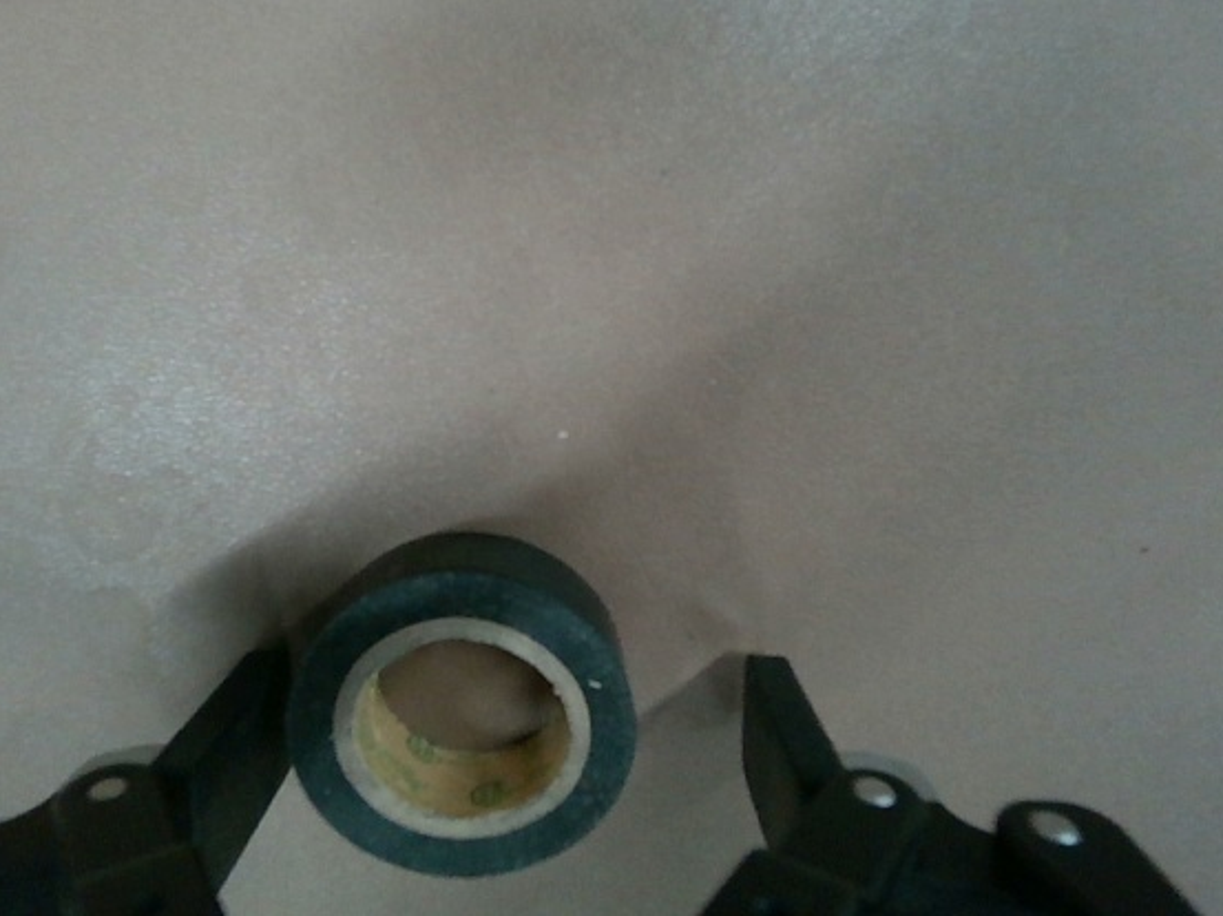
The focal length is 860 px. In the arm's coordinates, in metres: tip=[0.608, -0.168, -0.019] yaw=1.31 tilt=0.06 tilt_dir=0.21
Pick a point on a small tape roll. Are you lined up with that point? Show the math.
Small tape roll: at (438, 806)
Spot straight below the gripper: (517, 718)
Offset right in the picture ≈ -0.011 m
Offset up in the picture ≈ 0.002 m
Picture right, in the arm's axes = (cos(yaw), sin(yaw)) = (cos(1.31), sin(1.31)) = (0.258, 0.966)
Picture up, in the arm's axes = (-sin(yaw), cos(yaw)) = (-0.966, 0.258)
Move = offset right × picture right + offset up × picture up = -0.011 × (0.258, 0.966) + 0.002 × (-0.966, 0.258) = (-0.005, -0.010) m
Target = tip + move = (0.608, -0.168) + (-0.005, -0.010) = (0.603, -0.178) m
Distance to move = √((-0.005)² + (-0.010)²) = 0.011 m
Lined up (within 0.02 m)? 0.011 < 0.02, so yes
